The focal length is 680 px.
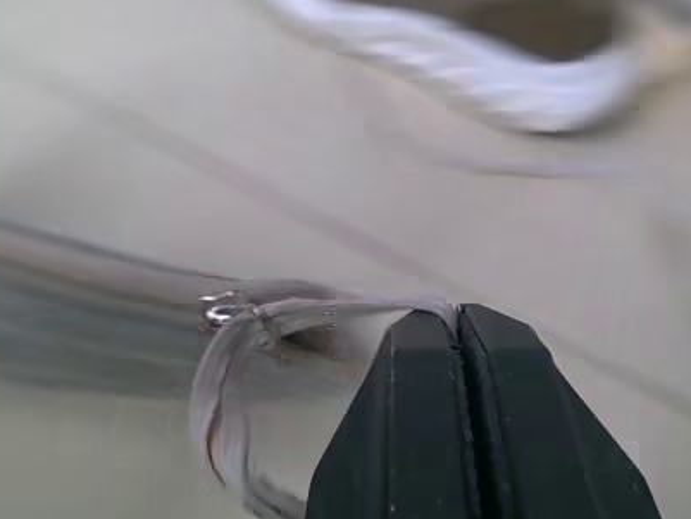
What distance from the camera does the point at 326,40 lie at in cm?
39.8

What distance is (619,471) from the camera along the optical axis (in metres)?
0.063

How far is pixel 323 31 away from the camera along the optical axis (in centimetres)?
39.7

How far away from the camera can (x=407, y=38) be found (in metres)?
0.370

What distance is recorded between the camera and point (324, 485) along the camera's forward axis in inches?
2.50

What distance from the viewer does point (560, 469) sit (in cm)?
6.2

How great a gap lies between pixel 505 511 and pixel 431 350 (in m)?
0.023

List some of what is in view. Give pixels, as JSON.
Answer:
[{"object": "zipper pull cord", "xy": [209, 388]}]

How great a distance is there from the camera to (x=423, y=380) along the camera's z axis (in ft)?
0.238

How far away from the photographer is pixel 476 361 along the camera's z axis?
76mm

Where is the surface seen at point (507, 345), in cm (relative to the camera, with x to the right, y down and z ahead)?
(1.9, 1.0, 7.8)

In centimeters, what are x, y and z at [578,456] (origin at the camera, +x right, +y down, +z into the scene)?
(2.2, 1.9, 6.3)
